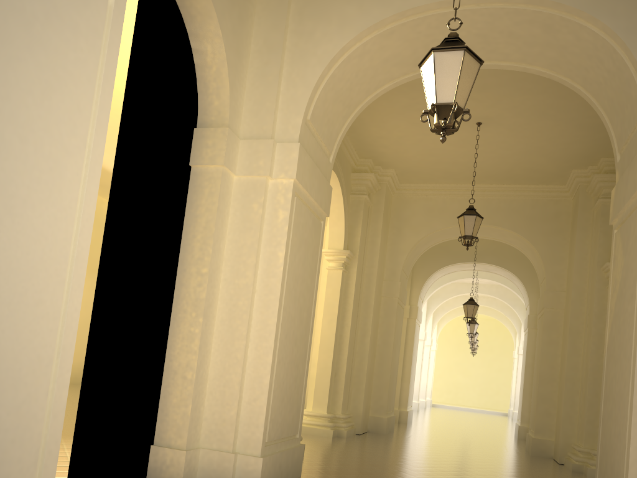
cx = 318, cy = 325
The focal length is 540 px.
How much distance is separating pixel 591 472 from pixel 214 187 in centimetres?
895

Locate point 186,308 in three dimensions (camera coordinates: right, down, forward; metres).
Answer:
(-1.46, -0.19, 6.01)

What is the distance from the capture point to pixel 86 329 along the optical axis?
1930 cm

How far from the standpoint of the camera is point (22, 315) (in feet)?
9.01

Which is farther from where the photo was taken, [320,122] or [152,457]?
[320,122]

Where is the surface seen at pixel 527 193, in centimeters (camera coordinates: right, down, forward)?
(523, -332, 1362)

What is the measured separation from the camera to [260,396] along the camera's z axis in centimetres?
607

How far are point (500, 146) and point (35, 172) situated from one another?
35.3 ft

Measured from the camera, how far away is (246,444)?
6058 mm

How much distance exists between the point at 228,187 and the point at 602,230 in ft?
28.8

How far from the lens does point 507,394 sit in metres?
38.4

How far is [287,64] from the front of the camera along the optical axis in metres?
6.44

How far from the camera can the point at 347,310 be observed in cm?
1287

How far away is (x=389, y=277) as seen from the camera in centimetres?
1449

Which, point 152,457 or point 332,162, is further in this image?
point 332,162

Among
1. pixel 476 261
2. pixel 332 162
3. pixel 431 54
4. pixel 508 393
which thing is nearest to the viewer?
pixel 431 54

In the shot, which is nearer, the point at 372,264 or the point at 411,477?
the point at 411,477

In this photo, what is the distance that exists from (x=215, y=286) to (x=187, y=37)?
8.86 ft

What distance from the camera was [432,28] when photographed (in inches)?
254

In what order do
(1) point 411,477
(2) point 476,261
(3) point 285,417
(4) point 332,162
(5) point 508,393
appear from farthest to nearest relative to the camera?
(5) point 508,393, (2) point 476,261, (1) point 411,477, (4) point 332,162, (3) point 285,417

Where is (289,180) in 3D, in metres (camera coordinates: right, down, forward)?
(-0.33, -1.68, 6.27)

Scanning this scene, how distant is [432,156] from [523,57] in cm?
578

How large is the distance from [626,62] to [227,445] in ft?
19.0
